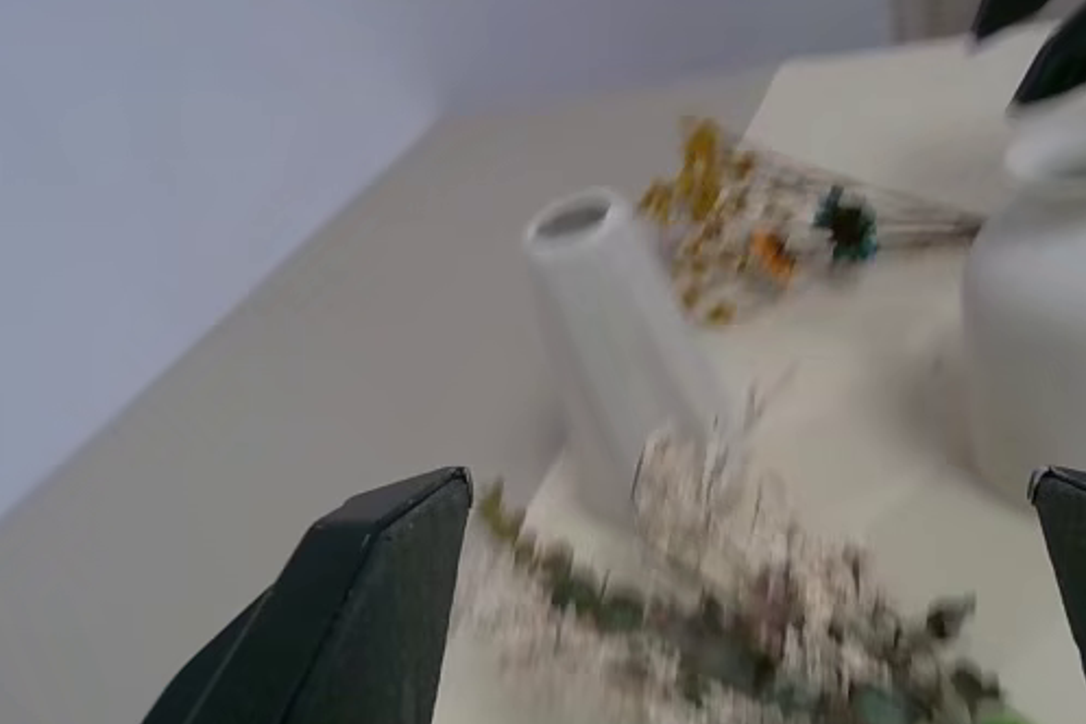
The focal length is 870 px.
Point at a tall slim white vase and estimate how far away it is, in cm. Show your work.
Location: (635, 376)
Opposite edges: (555, 368), (693, 336)
Apparent span = √((693 − 555)² + (368 − 336)²) = 142 px
Physical span ≈ 5.7 cm
Distance = focal length × physical span / apparent span = 870 × 5.7 / 142 = 34.9 cm
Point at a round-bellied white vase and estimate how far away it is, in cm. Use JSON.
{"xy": [1082, 275], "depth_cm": 27.1}
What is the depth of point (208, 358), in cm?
66.3
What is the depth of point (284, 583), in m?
0.072
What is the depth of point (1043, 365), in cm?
29.1
